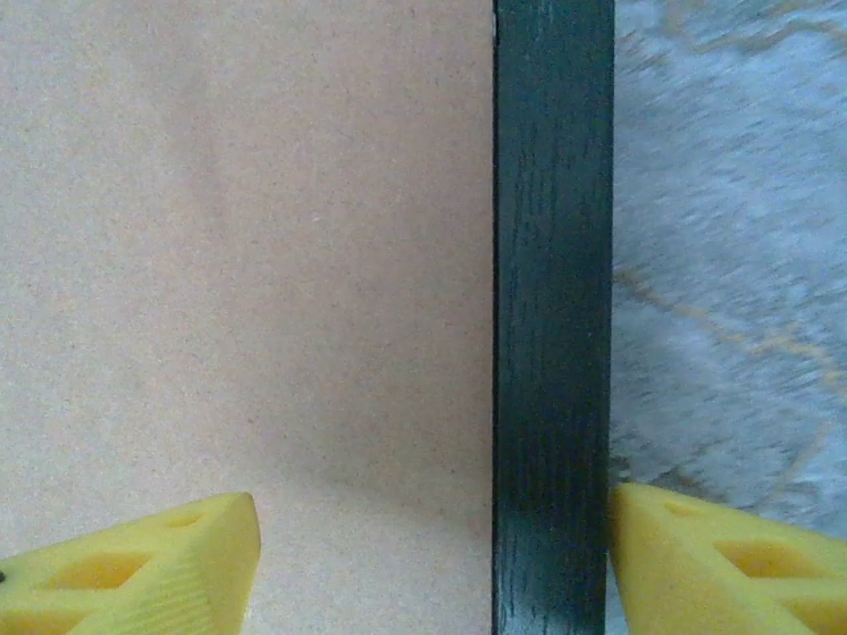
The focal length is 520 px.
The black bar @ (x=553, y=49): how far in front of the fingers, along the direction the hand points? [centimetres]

3.0 centimetres

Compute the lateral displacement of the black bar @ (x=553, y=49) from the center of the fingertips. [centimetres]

right: 2.1 centimetres

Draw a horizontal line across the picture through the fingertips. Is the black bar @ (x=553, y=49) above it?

yes

